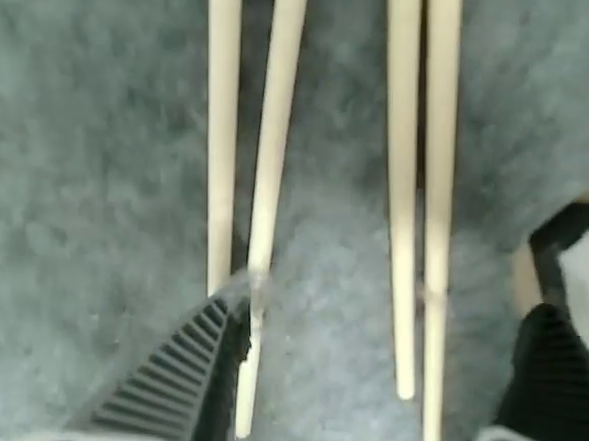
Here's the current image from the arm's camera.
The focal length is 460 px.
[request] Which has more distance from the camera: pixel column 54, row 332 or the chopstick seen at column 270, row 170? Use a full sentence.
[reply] Between pixel column 54, row 332 and the chopstick seen at column 270, row 170, the one that lies farther from the camera is pixel column 54, row 332.
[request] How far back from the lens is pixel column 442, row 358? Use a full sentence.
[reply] From where the picture was taken, pixel column 442, row 358 is about 0.146 meters away.
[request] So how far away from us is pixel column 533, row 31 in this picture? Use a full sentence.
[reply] The camera is separated from pixel column 533, row 31 by 0.095 meters.
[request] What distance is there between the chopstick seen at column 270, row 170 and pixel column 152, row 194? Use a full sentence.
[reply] The distance separating the chopstick seen at column 270, row 170 and pixel column 152, row 194 is roughly 0.030 meters.
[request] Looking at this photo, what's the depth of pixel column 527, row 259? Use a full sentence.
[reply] The distance from the camera to pixel column 527, row 259 comes out to 0.127 meters.
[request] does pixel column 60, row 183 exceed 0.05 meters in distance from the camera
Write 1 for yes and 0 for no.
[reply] 1
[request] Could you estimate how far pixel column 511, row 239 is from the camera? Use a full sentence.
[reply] Pixel column 511, row 239 sits 0.124 meters from the camera.
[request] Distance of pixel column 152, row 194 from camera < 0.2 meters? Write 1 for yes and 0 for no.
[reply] 1
